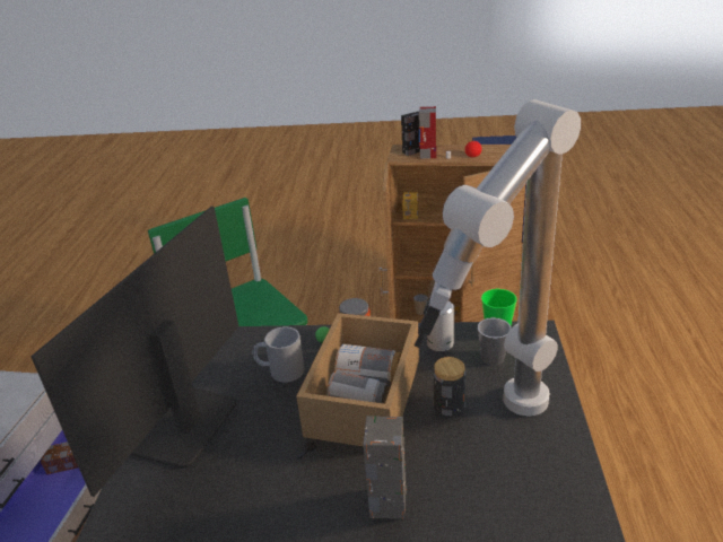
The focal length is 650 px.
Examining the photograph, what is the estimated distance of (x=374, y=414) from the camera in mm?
1336

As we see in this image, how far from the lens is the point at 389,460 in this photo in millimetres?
1152

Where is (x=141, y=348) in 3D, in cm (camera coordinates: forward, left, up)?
(129.9, 43.6, -15.4)

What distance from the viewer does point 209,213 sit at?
1461mm

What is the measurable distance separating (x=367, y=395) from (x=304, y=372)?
24.1 centimetres

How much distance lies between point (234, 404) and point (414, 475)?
46.0cm

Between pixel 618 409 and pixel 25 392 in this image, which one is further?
pixel 618 409

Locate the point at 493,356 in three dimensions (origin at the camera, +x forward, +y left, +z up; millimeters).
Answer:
(1566, -315, -204)

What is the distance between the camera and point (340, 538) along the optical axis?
1210 mm

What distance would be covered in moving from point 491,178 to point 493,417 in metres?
0.625

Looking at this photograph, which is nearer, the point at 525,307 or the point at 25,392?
the point at 525,307

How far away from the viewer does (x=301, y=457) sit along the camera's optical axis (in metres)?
1.380

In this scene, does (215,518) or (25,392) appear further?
(25,392)

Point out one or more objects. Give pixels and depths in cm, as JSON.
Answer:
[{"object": "box", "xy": [385, 466], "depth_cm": 116.2}, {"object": "jar", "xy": [368, 363], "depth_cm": 150.5}, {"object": "monitor", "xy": [145, 360], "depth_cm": 131.4}, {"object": "cup", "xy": [498, 300], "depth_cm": 169.3}]

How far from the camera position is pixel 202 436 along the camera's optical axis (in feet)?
4.719

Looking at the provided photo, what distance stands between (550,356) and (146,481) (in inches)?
34.75

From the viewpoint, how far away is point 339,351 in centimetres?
153.3

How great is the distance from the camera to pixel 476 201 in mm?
1000
